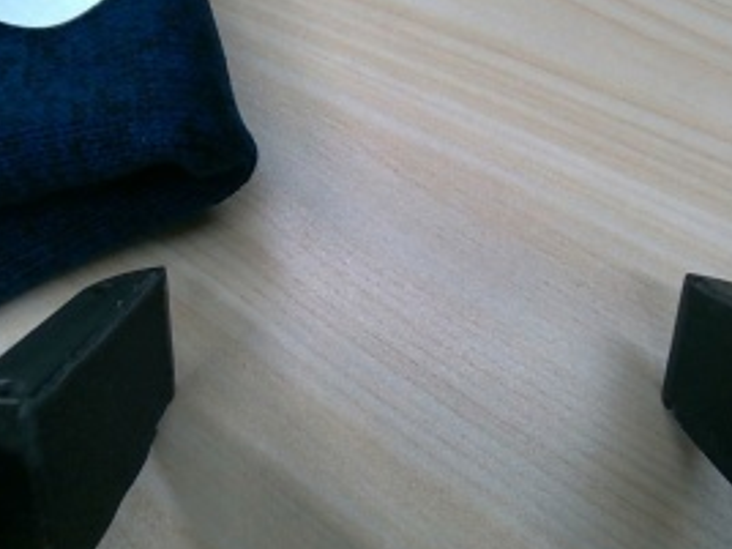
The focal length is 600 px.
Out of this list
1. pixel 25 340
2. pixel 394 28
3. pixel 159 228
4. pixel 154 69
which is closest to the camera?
pixel 25 340

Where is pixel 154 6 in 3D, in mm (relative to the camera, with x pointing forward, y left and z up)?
(100, 36, 46)

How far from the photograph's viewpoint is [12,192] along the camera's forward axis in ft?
0.285

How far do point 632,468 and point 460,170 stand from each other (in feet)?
0.208

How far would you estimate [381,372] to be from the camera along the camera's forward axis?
0.104 m

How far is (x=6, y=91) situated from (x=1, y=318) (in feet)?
0.121

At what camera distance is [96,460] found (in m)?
0.065

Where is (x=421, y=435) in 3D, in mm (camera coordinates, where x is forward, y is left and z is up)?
(99, -9, -27)

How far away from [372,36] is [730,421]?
0.357 feet

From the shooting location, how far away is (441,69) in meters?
0.136

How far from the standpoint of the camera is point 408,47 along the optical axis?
13.9cm

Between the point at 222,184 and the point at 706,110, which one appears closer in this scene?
the point at 222,184

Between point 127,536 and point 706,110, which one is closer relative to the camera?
point 127,536

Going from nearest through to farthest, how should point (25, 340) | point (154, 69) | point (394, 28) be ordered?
point (25, 340) → point (154, 69) → point (394, 28)

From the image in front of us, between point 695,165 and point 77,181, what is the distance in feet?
0.390

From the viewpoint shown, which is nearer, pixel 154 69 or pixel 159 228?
pixel 154 69

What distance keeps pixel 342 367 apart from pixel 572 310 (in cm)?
4.3

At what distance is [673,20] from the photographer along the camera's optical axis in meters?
0.144

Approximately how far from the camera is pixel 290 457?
0.097 metres

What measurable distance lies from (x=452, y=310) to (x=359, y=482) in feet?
0.112

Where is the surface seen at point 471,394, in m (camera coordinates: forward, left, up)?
(0.102, -0.018, -0.020)

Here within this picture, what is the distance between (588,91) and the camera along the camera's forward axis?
0.439 ft

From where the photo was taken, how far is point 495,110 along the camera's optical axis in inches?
5.14
